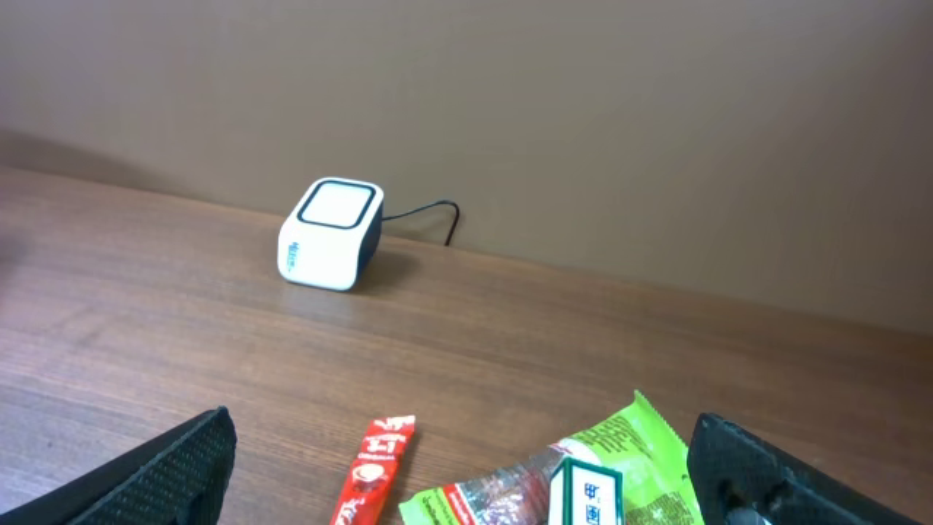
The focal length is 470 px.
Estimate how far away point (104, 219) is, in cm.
60.1
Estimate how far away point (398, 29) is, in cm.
54.7
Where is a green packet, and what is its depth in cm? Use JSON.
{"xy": [633, 444], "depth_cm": 28.9}
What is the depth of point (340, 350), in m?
0.414
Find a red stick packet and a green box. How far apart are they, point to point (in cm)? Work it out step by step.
Red stick packet: pixel (389, 432), depth ≈ 32.9 cm
Green box: pixel (585, 483), depth ≈ 23.9 cm
Gap across the image ≈ 11.3 cm
Depth gap = 32.9 − 23.9 = 9.0 cm
Total distance = √(gap across the image² + depth gap²) = √(11.3² + 9.0²) = 14.4 cm
